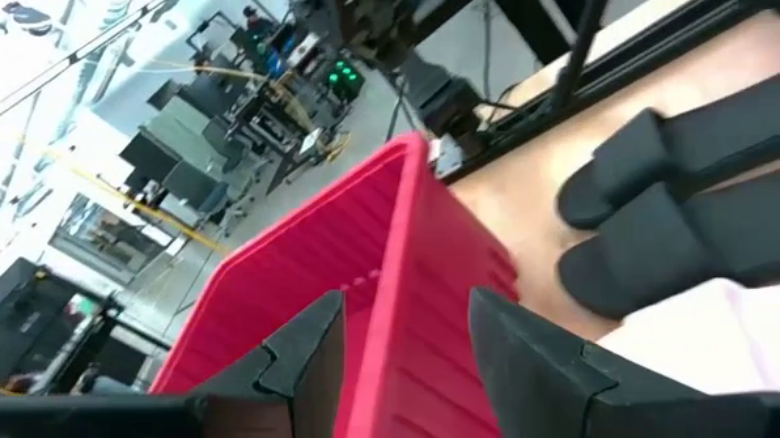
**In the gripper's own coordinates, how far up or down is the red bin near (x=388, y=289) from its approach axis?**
Down by 8.2 cm.

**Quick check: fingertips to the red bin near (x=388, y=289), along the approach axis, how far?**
Approx. 16.0 cm.

